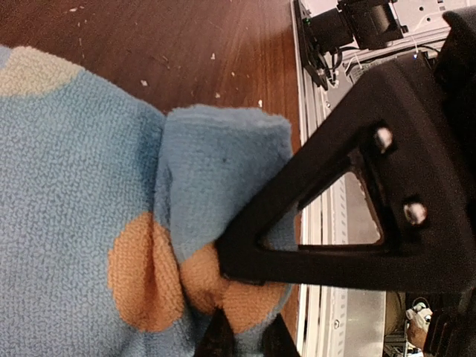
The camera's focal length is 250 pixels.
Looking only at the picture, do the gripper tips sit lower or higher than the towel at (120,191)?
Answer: The gripper tips are lower in the picture.
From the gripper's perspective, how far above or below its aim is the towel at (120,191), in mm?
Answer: Approximately 55 mm up.
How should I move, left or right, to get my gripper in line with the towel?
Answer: Left.
